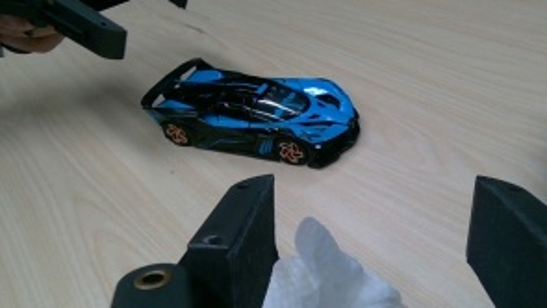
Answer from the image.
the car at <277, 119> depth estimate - 0.261 meters
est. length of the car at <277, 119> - 0.154 meters
